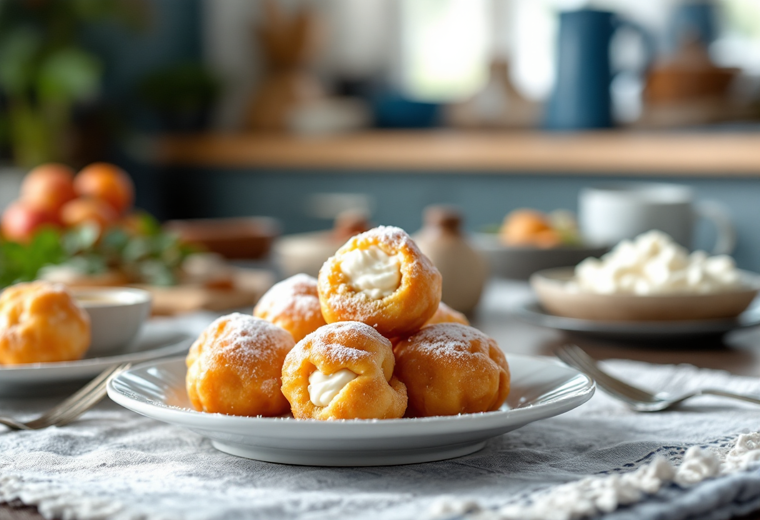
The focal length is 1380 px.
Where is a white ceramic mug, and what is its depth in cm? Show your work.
Pixel: (650, 214)
Endpoints: (578, 207), (730, 220)
Size in the image = √((730 − 578)² + (220 − 207)²) = 153 px
Real size ≈ 12.0 cm
Depth = focal length × real size ÷ size in the image = 1380 × 12.0 ÷ 153 = 108.2 cm
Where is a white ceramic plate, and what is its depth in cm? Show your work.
Pixel: (355, 435)
Endpoints: (115, 400), (590, 397)
Size in the image = √((590 − 115)² + (400 − 397)²) = 475 px
Real size ≈ 22.0 cm
Depth = focal length × real size ÷ size in the image = 1380 × 22.0 ÷ 475 = 63.9 cm
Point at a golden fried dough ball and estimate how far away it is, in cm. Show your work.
Pixel: (380, 284)
Endpoints: (319, 276), (439, 290)
Size in the image = √((439 − 319)² + (290 − 276)²) = 121 px
Real size ≈ 5.8 cm
Depth = focal length × real size ÷ size in the image = 1380 × 5.8 ÷ 121 = 66.1 cm
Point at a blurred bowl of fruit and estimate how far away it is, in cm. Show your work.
Pixel: (534, 244)
Endpoints: (475, 247), (608, 249)
Size in the image = √((608 − 475)² + (249 − 247)²) = 133 px
Real size ≈ 10.4 cm
Depth = focal length × real size ÷ size in the image = 1380 × 10.4 ÷ 133 = 107.9 cm
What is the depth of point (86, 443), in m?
0.684
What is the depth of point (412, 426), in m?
0.618
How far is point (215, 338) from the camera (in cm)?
66.9
